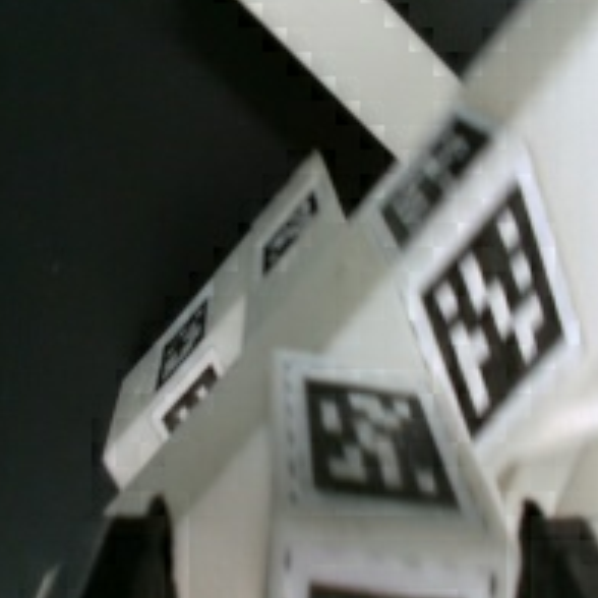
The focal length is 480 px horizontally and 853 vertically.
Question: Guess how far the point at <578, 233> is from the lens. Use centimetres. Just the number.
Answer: 8.3

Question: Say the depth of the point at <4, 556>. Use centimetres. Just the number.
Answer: 20.4

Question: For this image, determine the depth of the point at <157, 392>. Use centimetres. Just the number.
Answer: 16.3

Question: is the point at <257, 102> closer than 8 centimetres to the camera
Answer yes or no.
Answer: No

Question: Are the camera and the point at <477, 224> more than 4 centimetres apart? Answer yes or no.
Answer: Yes

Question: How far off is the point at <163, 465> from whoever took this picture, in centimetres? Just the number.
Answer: 9.8

